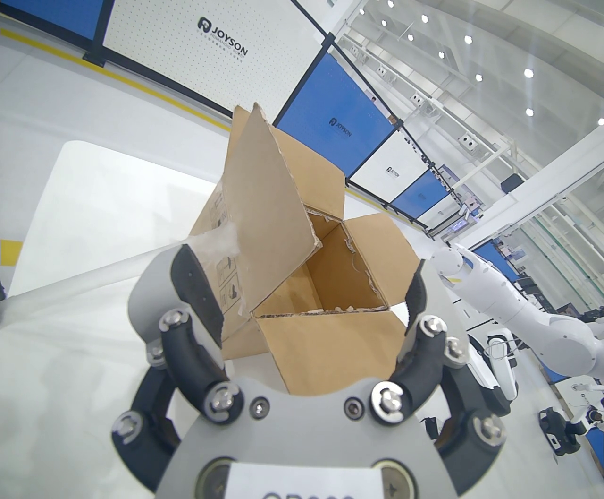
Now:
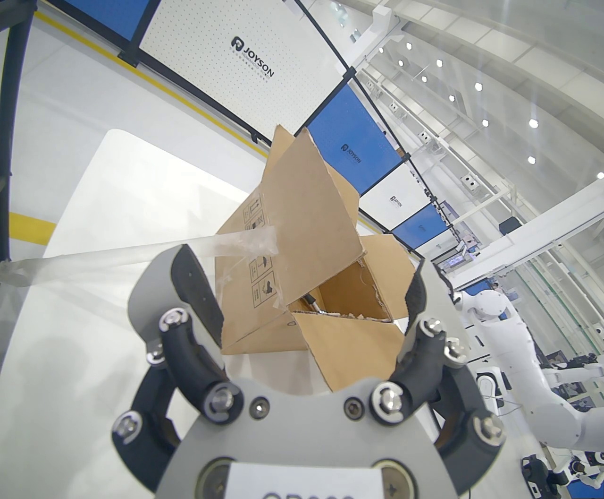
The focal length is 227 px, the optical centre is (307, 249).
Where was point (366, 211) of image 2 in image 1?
[363, 186]
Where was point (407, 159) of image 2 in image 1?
[400, 126]
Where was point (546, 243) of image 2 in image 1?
[549, 197]
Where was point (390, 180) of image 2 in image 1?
[384, 150]
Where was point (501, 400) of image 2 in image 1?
[514, 360]
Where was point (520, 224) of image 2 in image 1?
[522, 180]
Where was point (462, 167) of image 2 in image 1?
[458, 128]
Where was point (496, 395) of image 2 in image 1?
[508, 355]
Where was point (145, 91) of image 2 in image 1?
[115, 91]
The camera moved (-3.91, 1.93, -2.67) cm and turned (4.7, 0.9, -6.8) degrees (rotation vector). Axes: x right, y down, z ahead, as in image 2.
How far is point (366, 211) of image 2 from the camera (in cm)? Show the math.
Same point in image 1: (363, 186)
Lens distortion: small
Corrected for the turn = (363, 186) rotated by (-4.7, -0.9, 6.8) degrees = (364, 212)
Parallax in x = 364 - 366 = -2 px, too small to triangulate
Depth ≈ 371.9 cm
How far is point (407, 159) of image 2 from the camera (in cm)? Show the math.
Same point in image 1: (400, 126)
Lens distortion: small
Corrected for the turn = (400, 126) rotated by (-4.7, -0.9, 6.8) degrees = (405, 161)
Parallax in x = 405 - 407 = -2 px, too small to triangulate
Depth ≈ 307.2 cm
